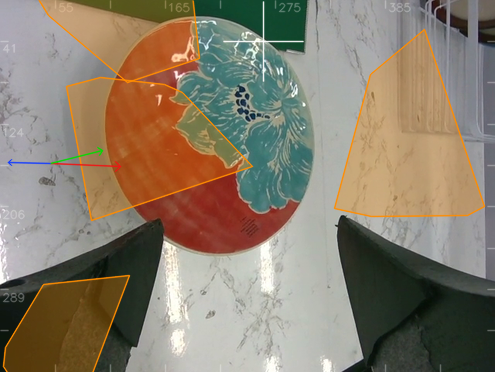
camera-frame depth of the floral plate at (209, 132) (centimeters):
28.8
